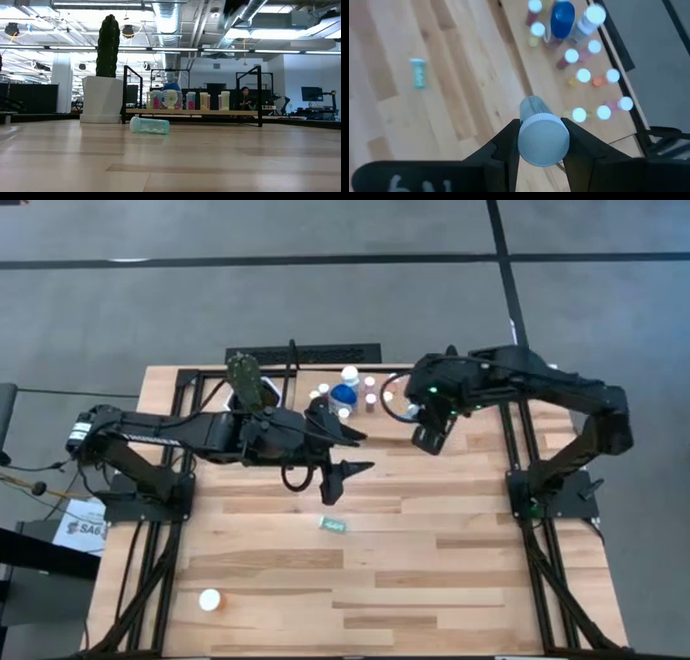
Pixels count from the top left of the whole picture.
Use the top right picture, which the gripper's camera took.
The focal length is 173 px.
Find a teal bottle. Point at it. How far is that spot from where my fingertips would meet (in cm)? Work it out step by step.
Where the fingertips would meet: at (538, 126), depth ≈ 10.9 cm
Teal bottle: at (536, 128), depth ≈ 8.4 cm
Ahead = object depth − fingertip depth = 8.4 − 10.9 = -2.5 cm
Right of the fingertips ≈ -0.3 cm
Down from the fingertips ≈ -0.3 cm
Total distance = √(ahead² + right² + down²) = √((-2.5)² + (-0.3)² + (-0.3)²) = 2.5 cm
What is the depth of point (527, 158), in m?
0.085
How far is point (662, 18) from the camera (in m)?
1.500
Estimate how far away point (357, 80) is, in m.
0.377
